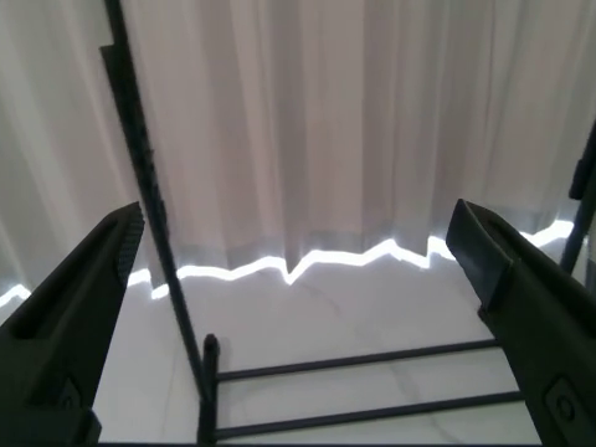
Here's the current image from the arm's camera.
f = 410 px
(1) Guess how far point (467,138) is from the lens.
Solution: 116.1 centimeters
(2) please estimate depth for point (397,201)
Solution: 125.3 centimeters
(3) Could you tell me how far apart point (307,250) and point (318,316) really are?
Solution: 25.5 centimeters
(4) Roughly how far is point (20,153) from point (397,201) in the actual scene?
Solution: 107.4 centimeters
